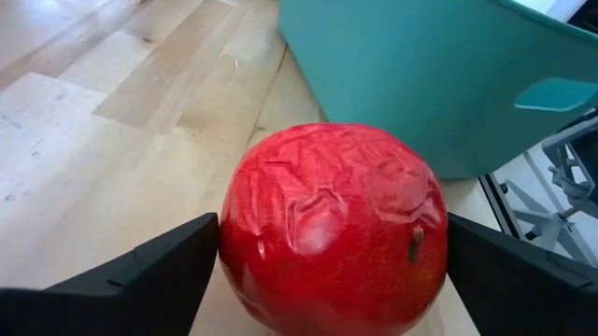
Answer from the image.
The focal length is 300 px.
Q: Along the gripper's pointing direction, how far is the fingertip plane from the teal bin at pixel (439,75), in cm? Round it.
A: About 5 centimeters, forward only.
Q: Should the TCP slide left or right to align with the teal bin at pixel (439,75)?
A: Going by the photo, right.
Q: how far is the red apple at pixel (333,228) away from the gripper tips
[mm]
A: 34 millimeters, roughly.
